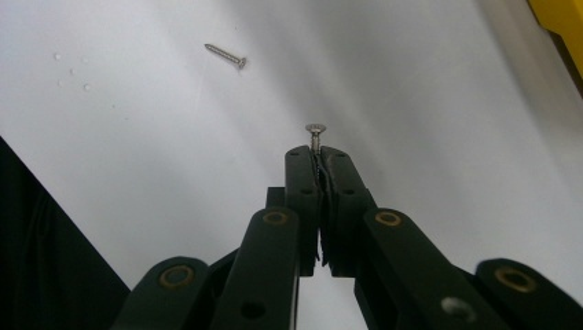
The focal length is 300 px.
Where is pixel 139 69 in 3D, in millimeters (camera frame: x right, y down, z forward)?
(-86, -54, 168)

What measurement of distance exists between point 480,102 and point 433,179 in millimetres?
53

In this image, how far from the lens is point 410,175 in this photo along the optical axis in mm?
183

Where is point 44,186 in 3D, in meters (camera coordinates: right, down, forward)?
(-0.147, 0.013, 0.177)

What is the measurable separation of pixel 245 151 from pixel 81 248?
18.3 centimetres

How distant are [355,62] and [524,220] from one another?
0.483 ft

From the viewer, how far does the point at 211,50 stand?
0.17 meters

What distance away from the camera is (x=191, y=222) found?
0.600 feet

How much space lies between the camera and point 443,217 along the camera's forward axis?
18.7 cm

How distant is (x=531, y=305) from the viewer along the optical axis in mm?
51

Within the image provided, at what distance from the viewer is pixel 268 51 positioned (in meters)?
0.17

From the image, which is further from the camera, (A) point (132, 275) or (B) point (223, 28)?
(A) point (132, 275)

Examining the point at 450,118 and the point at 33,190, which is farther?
the point at 33,190

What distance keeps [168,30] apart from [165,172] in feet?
0.26

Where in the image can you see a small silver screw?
(315, 132)

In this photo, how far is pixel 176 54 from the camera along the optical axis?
16.8 cm

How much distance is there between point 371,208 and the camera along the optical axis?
80mm

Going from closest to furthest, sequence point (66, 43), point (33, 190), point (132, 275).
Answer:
point (66, 43) → point (132, 275) → point (33, 190)
